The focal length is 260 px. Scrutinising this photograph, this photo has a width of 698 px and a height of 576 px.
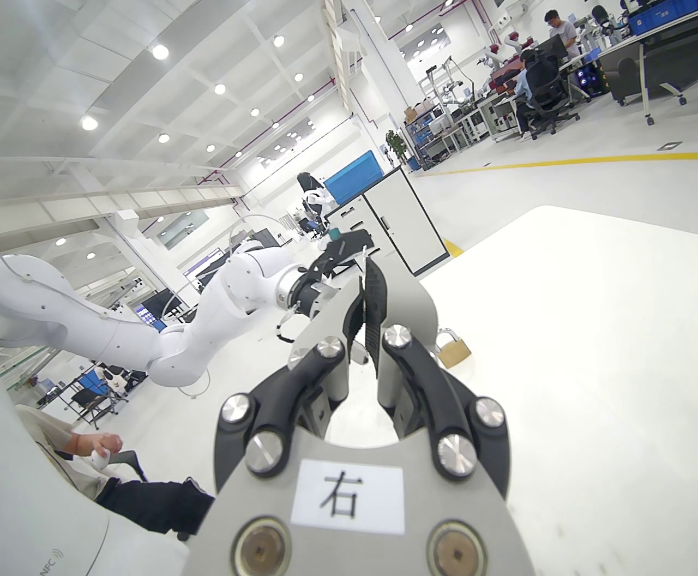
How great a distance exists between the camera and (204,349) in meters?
0.507

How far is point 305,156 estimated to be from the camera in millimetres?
6599

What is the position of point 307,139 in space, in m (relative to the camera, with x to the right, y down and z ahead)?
(-0.922, -3.392, 6.573)

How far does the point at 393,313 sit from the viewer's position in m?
0.112

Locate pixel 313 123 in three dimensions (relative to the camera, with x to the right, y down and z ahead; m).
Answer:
(-0.761, -3.763, 6.481)

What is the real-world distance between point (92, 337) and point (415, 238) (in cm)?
208.4

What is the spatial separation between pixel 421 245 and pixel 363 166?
2.664ft

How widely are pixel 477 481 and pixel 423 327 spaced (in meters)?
0.058

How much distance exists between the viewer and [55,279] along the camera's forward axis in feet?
1.335

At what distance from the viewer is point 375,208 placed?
211.4cm

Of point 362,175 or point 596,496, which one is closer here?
point 596,496

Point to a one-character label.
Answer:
[347, 495]

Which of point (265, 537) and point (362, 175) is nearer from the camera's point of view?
point (265, 537)

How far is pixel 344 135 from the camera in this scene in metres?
6.545

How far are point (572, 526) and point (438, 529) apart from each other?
0.774ft

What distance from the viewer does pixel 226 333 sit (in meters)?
0.491

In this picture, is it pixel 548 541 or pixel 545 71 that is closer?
pixel 548 541

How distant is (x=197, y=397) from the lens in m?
3.419
